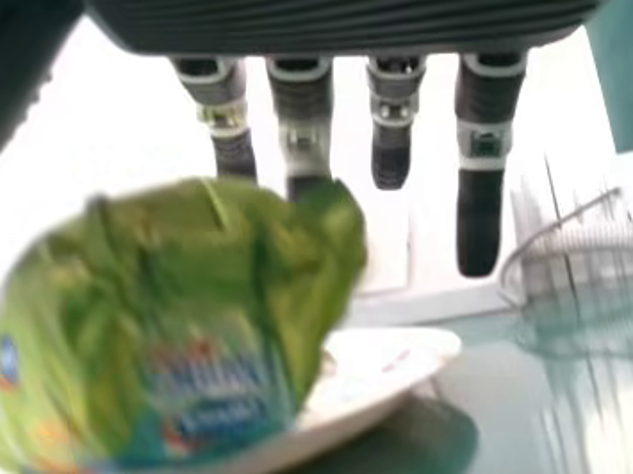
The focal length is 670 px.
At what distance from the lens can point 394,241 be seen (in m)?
0.564

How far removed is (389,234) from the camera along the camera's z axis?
57.1 centimetres

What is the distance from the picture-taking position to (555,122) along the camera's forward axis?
0.576 m

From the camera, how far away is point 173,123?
712mm

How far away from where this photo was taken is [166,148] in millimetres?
716

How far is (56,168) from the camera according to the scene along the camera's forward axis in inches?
30.83

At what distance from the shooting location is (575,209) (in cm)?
56.3

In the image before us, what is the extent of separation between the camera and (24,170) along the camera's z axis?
806 millimetres

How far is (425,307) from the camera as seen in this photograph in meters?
0.512

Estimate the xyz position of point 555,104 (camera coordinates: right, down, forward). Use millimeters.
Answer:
(215, -120, 576)
